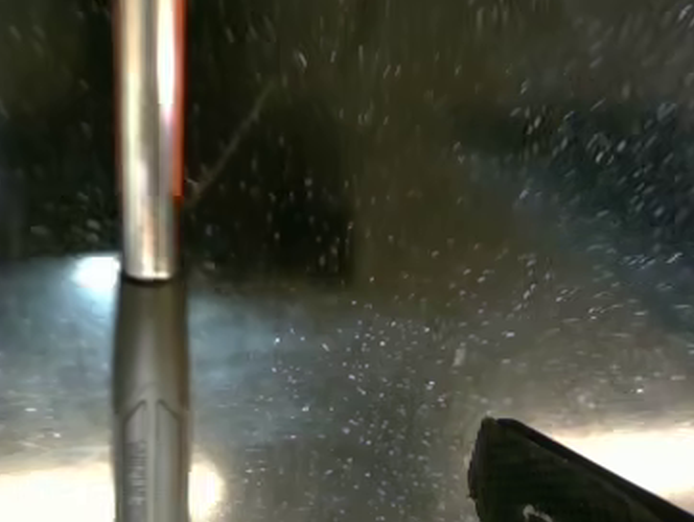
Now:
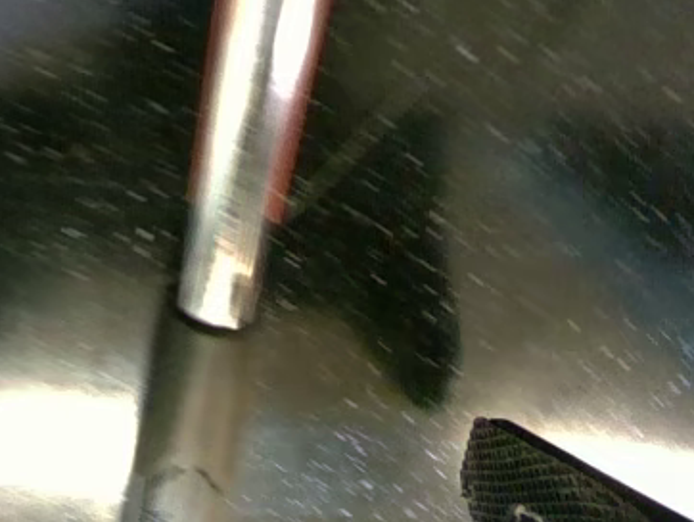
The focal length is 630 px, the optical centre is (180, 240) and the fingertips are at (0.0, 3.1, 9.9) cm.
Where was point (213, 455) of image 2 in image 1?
[169, 387]
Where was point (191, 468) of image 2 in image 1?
[154, 401]
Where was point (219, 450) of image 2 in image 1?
[173, 382]
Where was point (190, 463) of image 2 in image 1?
[152, 397]
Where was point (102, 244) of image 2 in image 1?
[63, 237]
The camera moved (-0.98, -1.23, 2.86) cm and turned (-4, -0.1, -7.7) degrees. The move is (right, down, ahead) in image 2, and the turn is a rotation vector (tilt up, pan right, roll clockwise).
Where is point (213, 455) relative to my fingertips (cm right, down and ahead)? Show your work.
In image 1: (169, 387)
Lens distortion: small
With the camera's turn undone = (169, 387) rotated by (4, 0.1, 7.7) degrees = (154, 339)
Parallax in y = 339 - 455 = -116 px
Pixels from centre = 339 - 240 = 99 px
Depth = (focal length * move down - pixels from centre * move ahead) / parallax = (630 * (-1.23) - 99 * 2.86) / (-116) = (-774.9 - 283.14) / (-116) = -1058.04 / (-116) = 9.1 cm
Right of the camera = (x - centre x) * depth / focal length = (213 - 180) * 9.1 / 630 = 0.5 cm
Down from the camera = (y - centre y) * depth / focal length = (455 - 240) * 9.1 / 630 = 3.1 cm
From the fingertips = (right, down, depth) - fingertips = (0.5, 3.1, 9.1) - (0.0, 3.1, 9.9) = (0.5, 0.0, -0.8) cm
Between the fingers? yes
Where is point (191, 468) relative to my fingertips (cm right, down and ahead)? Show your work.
In image 1: (154, 401)
Lens distortion: small
With the camera's turn undone = (154, 401) rotated by (4, 0.1, 7.7) degrees = (137, 350)
Parallax in y = 350 - 468 = -118 px
Pixels from centre = 350 - 240 = 110 px
Depth = (focal length * move down - pixels from centre * move ahead) / parallax = (630 * (-1.23) - 110 * 2.86) / (-118) = (-774.9 - 314.6) / (-118) = -1089.5 / (-118) = 9.2 cm
Right of the camera = (x - centre x) * depth / focal length = (191 - 180) * 9.2 / 630 = 0.2 cm
Down from the camera = (y - centre y) * depth / focal length = (468 - 240) * 9.2 / 630 = 3.3 cm
From the fingertips = (right, down, depth) - fingertips = (0.2, 3.3, 9.2) - (0.0, 3.1, 9.9) = (0.2, 0.2, -0.7) cm
Between the fingers? yes
